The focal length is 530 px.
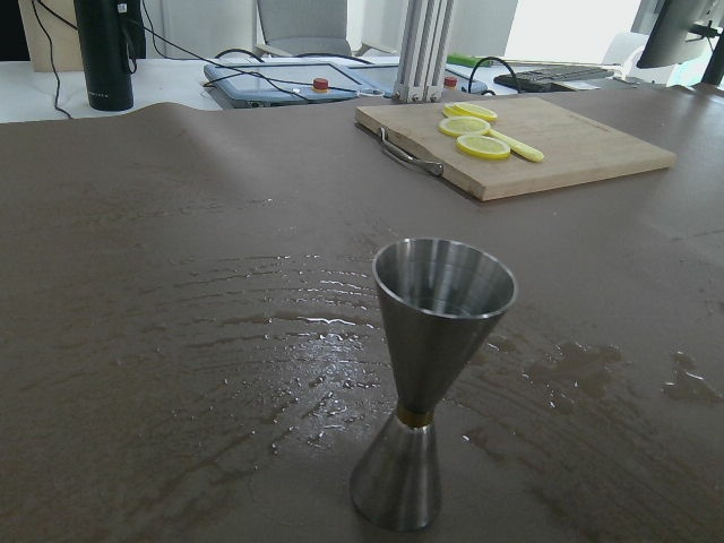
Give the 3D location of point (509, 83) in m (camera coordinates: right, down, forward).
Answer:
(0.382, -0.498, 1.367)

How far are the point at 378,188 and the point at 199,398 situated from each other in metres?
0.293

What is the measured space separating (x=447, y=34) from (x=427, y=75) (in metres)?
0.057

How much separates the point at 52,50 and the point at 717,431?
46.70 inches

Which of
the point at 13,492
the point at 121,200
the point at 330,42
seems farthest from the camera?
the point at 330,42

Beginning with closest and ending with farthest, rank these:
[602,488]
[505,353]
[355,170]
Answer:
[602,488], [505,353], [355,170]

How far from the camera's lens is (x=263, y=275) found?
0.361 m

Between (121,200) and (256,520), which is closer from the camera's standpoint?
(256,520)

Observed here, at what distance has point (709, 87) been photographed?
45.34 inches

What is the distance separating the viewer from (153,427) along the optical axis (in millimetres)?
248

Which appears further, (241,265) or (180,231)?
(180,231)

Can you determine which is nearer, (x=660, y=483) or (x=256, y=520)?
(x=256, y=520)

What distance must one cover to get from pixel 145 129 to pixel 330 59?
82.2 cm

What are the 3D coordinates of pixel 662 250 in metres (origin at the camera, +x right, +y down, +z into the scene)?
(0.264, -0.021, 0.462)

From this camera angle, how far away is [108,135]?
530 millimetres

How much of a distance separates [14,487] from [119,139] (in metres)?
0.394

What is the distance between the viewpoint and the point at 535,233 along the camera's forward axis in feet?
1.511

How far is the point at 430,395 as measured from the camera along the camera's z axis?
0.620 ft

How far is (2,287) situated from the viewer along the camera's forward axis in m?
0.317

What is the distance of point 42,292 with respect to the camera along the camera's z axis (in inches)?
12.55

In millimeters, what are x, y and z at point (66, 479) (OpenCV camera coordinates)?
(-125, 86, 221)

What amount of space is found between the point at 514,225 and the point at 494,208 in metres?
0.032

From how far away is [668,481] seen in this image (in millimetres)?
256
